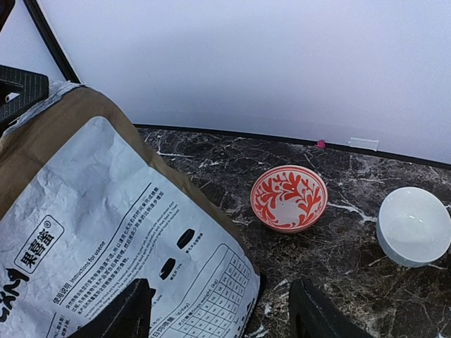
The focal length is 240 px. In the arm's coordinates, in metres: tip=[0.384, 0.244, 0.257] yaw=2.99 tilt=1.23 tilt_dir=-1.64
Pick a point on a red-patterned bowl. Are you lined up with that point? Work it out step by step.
Red-patterned bowl: pixel (289, 195)
Going straight down, the gripper lands at: (263, 335)
Offset right in the image ≈ 0.065 m
Offset up in the image ≈ 0.211 m
Image right, in the arm's axes = (cos(yaw), sin(yaw)) = (cos(2.99), sin(2.99)) = (-0.989, 0.151)
Image up, in the arm's axes = (-sin(yaw), cos(yaw)) = (-0.151, -0.989)
Move = offset right * image right + offset up * image up = 0.065 * (-0.989, 0.151) + 0.211 * (-0.151, -0.989) = (-0.096, -0.199) m
Goal = tip + move = (0.384, 0.244) + (-0.096, -0.199) = (0.288, 0.045) m
Length of the move = sqrt((-0.096)^2 + (-0.199)^2) = 0.221 m
Lined up (within 0.02 m)? 0.221 >= 0.02, so no
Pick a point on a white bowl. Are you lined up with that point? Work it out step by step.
White bowl: pixel (414, 221)
Going straight down, the gripper lands at: (263, 335)
Offset right in the image ≈ 0.248 m
Offset up in the image ≈ 0.108 m
Image right, in the arm's axes = (cos(yaw), sin(yaw)) = (cos(2.99), sin(2.99)) = (-0.989, 0.151)
Image up, in the arm's axes = (-sin(yaw), cos(yaw)) = (-0.151, -0.989)
Move = offset right * image right + offset up * image up = 0.248 * (-0.989, 0.151) + 0.108 * (-0.151, -0.989) = (-0.262, -0.069) m
Goal = tip + move = (0.384, 0.244) + (-0.262, -0.069) = (0.122, 0.175) m
Length of the move = sqrt((-0.262)^2 + (-0.069)^2) = 0.271 m
Lined up (within 0.02 m)? 0.271 >= 0.02, so no
